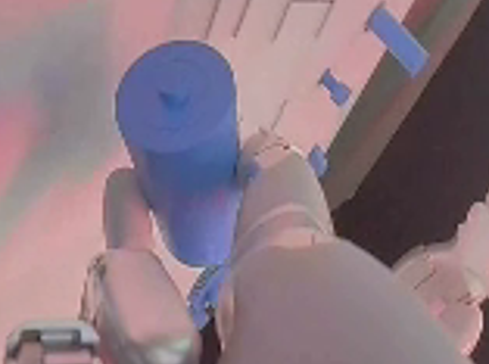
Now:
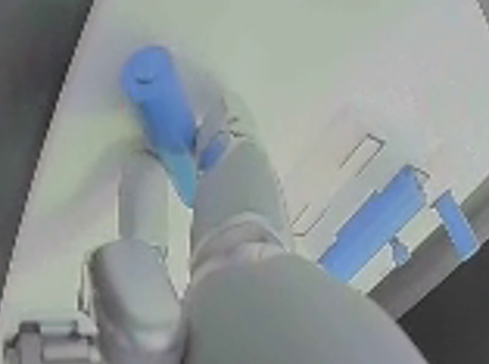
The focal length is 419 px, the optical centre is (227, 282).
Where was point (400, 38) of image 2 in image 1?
out of view
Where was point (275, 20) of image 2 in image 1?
out of view
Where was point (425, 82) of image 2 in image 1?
out of view
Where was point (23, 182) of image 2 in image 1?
out of view
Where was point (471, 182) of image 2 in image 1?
out of view
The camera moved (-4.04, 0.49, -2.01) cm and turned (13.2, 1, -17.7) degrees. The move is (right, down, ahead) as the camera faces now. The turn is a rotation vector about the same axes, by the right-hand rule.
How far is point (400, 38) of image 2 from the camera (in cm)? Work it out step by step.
Same point in image 1: out of view, so can't triangulate
Depth by eye ≈ 14.5 cm
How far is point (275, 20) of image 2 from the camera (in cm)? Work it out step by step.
Same point in image 1: out of view, so can't triangulate
Depth by eye ≈ 11.3 cm
